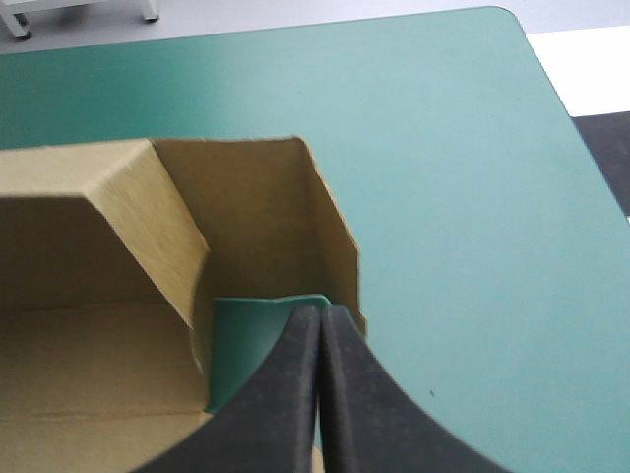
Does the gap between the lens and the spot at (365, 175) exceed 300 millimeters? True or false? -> True
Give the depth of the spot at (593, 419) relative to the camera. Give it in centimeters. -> Approximately 38.2 centimeters
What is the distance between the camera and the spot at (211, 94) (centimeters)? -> Approximately 62.1 centimeters
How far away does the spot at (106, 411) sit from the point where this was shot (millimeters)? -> Approximately 377 millimeters
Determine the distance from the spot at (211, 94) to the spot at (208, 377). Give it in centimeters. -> Approximately 36.2 centimeters
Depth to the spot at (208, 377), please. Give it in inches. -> Approximately 16.0 inches
